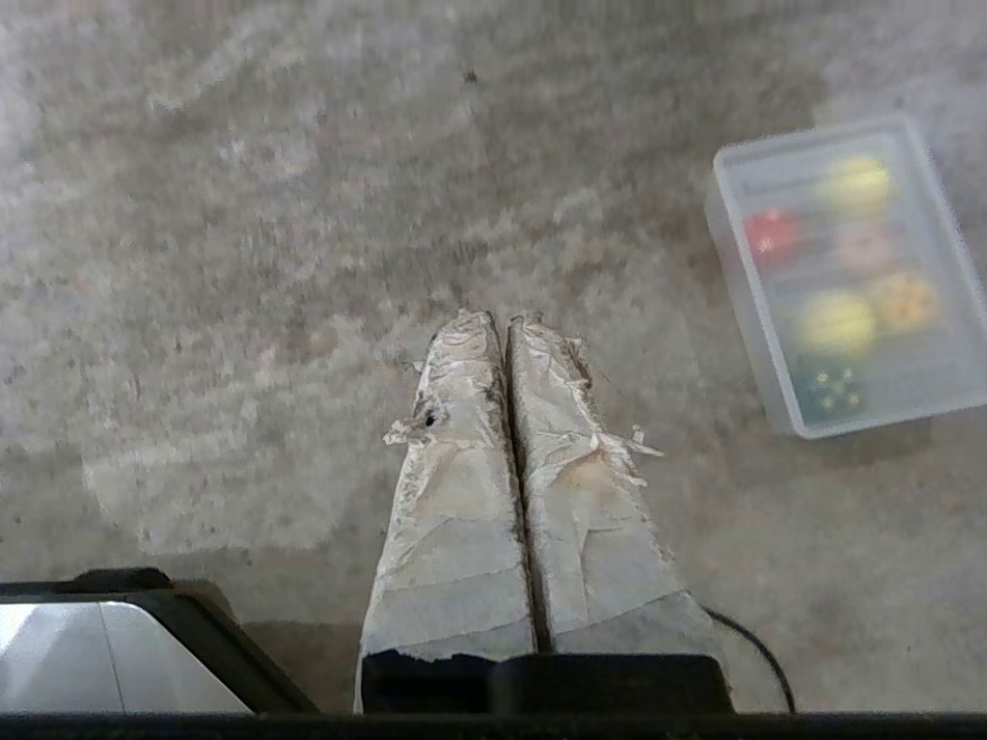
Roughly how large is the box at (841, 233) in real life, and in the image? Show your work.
Real size ≈ 27.0 cm
Edge pixels: (810, 131), (898, 420)
Apparent size = √((898 - 810)² + (420 - 131)²) = 302 px
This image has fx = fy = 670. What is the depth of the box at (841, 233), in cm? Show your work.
Distance from the camera = focal length × real size / apparent size = 670 × 27.0 / 302 = 59.9 cm
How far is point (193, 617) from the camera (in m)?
0.425
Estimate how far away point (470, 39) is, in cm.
73.8
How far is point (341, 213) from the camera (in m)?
0.708
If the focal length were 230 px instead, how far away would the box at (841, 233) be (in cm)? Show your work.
Distance from the camera = focal length × real size / apparent size = 230 × 27.0 / 302 = 20.6 cm
